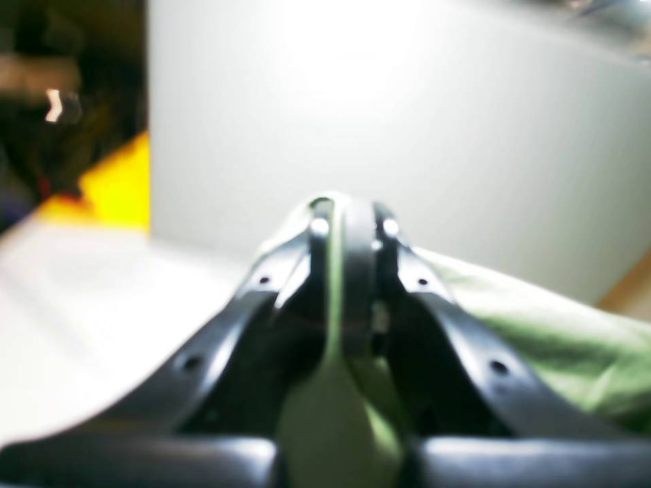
Find which of the surface at column 298, row 51 and the surface at column 168, row 227 lies farther from the camera. the surface at column 168, row 227
Guess how far the surface at column 218, row 352 is from the lens. 6.5 centimetres
Calculate the distance from the surface at column 208, row 91 to the surface at column 609, row 110. 47.0 centimetres
Along the viewing direction, how far away is the surface at column 208, row 91? 43.4 centimetres
